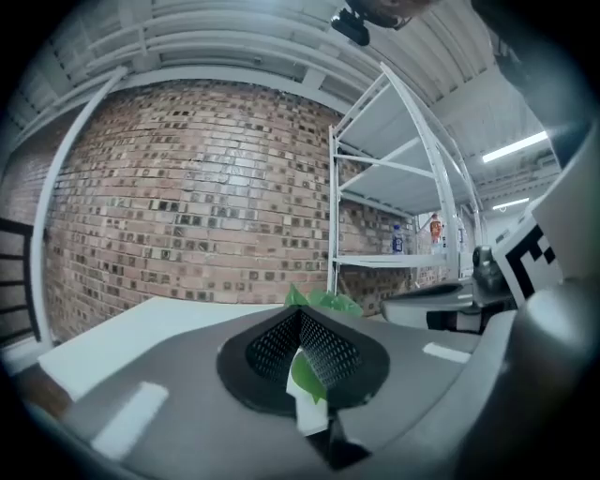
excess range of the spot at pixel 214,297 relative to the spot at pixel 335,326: 51.4 cm
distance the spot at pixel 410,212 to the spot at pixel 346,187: 77.5 cm
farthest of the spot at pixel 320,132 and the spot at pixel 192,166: The spot at pixel 320,132
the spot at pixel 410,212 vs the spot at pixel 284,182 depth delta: 31.1 cm
